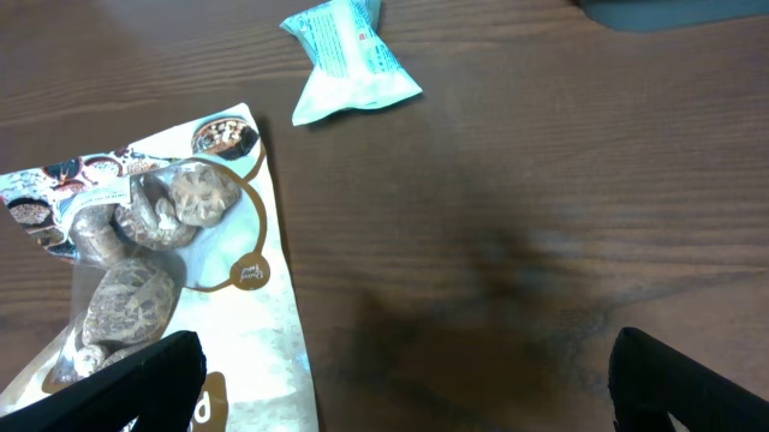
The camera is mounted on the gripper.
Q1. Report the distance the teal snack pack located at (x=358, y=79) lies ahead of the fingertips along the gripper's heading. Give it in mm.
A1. 199

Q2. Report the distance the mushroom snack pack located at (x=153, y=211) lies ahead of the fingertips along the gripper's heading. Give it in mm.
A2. 134

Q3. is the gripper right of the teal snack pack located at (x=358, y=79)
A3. yes

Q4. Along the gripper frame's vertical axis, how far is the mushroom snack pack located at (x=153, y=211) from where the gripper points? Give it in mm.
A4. down: 25

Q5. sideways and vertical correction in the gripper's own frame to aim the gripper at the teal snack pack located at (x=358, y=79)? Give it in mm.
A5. left: 19 / up: 40

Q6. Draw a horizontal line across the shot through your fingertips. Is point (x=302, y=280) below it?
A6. no

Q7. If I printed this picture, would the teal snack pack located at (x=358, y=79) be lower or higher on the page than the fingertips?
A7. higher

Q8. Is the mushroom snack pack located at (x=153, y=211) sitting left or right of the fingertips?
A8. left

